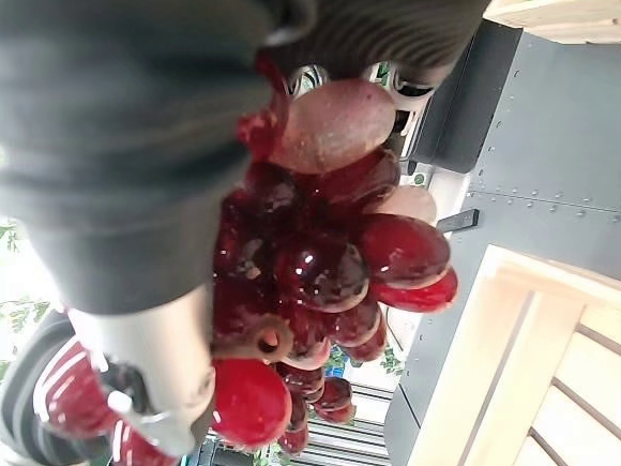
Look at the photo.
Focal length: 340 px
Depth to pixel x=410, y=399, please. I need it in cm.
81.2 cm
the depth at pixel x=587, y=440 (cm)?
34.9 cm
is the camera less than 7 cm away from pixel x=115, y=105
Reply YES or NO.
YES
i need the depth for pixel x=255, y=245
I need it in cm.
9.6 cm
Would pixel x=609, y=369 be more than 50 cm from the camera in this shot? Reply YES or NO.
NO
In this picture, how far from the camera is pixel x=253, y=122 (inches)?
3.2 in
